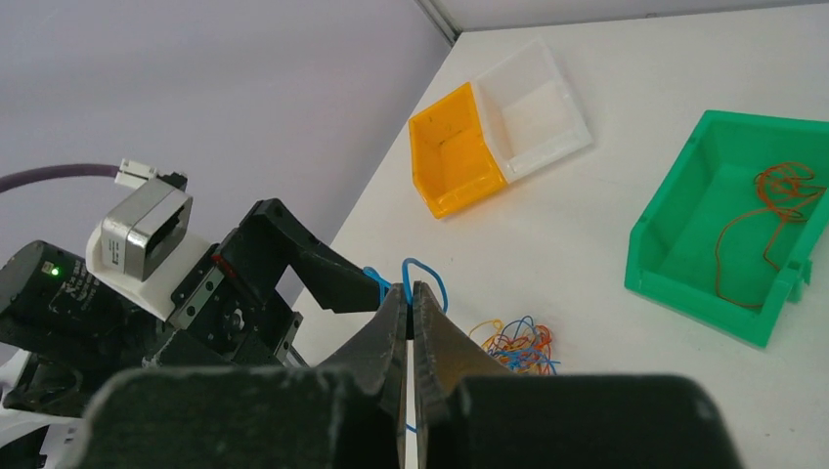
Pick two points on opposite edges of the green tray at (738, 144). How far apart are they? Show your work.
Real size ~ 18.4 cm
Edges: (693, 316), (781, 118)
Size in pixels = sqrt((781 - 693)**2 + (316 - 118)**2) = 217 px
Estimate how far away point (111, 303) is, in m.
0.263
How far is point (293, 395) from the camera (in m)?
0.032
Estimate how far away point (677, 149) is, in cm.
48.1
